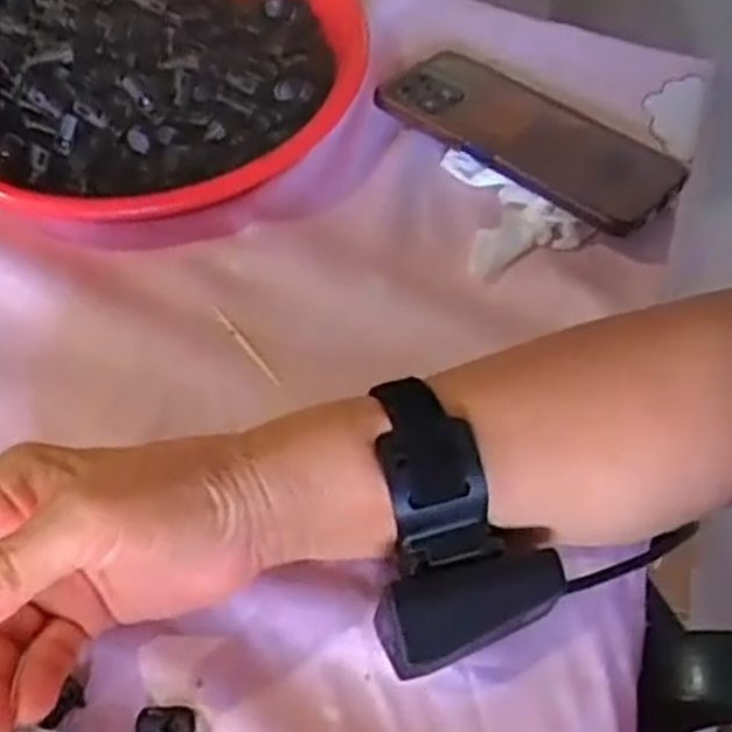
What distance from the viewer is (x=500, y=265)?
44.5 centimetres

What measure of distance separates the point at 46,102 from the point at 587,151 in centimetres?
28.2

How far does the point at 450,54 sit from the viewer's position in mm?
518

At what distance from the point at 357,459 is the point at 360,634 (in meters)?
0.074

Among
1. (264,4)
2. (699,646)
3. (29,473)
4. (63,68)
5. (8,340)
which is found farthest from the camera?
(264,4)

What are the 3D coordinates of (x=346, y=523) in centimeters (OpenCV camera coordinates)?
(-0.7, 5.8, 33.0)

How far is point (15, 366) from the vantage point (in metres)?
0.408

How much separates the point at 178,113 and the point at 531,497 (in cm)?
26.5

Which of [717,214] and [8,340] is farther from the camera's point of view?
[717,214]

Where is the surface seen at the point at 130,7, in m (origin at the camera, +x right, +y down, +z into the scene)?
(-0.126, -0.192, 0.484)

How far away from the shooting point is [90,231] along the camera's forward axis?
44.2cm

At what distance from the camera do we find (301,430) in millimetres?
326

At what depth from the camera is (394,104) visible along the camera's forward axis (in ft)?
1.618

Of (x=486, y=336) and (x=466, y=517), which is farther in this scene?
(x=486, y=336)

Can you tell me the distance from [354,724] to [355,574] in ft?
0.184

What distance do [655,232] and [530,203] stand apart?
6.5 centimetres

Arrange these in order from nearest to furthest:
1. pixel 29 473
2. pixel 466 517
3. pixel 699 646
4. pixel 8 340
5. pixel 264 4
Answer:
pixel 29 473 < pixel 466 517 < pixel 699 646 < pixel 8 340 < pixel 264 4

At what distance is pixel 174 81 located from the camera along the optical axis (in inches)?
18.26

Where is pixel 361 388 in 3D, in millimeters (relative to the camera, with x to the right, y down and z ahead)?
(-2, 10, 404)

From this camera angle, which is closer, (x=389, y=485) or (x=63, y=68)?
(x=389, y=485)

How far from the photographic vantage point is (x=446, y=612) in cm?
32.2

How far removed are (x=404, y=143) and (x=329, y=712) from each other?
298mm

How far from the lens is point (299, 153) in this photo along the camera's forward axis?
1.544 ft
